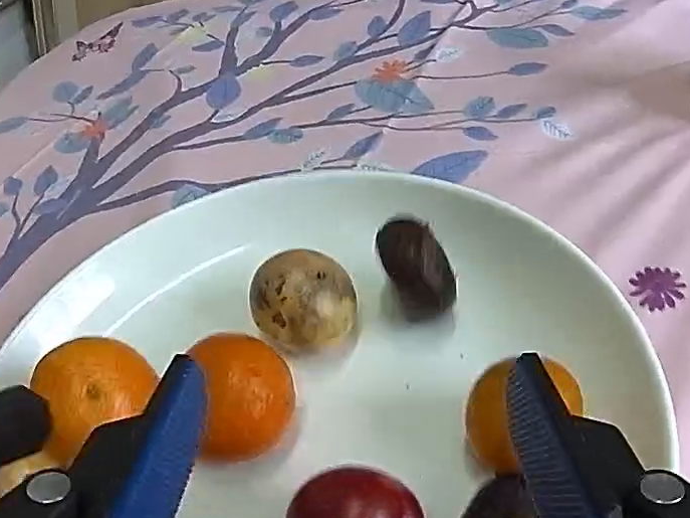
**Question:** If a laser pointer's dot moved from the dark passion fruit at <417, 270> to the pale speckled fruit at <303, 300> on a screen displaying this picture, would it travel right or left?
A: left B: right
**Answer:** A

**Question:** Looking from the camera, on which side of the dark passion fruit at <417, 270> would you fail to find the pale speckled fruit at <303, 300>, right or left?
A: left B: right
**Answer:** B

